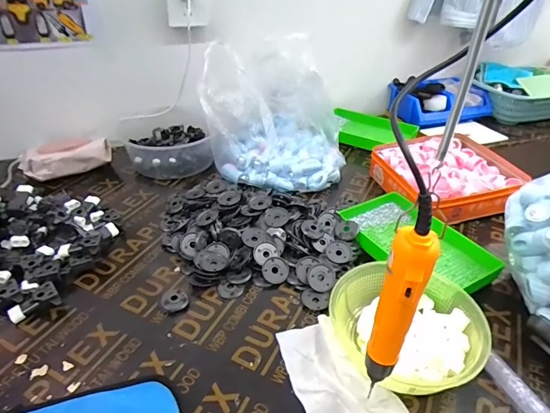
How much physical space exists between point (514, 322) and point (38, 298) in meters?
0.693

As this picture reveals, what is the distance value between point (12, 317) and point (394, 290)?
533 millimetres

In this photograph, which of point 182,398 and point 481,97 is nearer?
point 182,398

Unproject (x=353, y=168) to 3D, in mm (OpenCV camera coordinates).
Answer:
(186, -91, 938)

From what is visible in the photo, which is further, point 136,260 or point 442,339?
point 136,260

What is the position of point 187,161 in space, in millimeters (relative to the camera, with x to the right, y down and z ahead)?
(-200, -103, 902)

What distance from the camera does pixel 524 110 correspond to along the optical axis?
108.2cm

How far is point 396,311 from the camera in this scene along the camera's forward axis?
33.8 cm

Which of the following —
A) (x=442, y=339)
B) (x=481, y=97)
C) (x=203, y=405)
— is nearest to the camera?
(x=203, y=405)

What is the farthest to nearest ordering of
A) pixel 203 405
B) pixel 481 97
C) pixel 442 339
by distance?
pixel 481 97 > pixel 442 339 > pixel 203 405

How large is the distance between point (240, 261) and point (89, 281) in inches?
9.52

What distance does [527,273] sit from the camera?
53.6 centimetres

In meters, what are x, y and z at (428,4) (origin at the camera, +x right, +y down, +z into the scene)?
(0.388, -0.510, 0.995)

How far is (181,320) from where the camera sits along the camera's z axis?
0.566 m

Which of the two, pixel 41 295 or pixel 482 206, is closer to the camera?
pixel 41 295

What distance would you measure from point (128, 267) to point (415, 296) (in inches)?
19.29

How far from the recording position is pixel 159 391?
47.3 cm

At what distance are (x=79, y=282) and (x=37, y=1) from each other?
1.775 ft

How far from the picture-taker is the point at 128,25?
0.946 metres

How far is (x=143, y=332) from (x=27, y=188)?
42.0 cm

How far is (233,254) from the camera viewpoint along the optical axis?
2.141 ft

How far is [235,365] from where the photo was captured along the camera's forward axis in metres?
0.511

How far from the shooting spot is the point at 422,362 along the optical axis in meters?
0.496
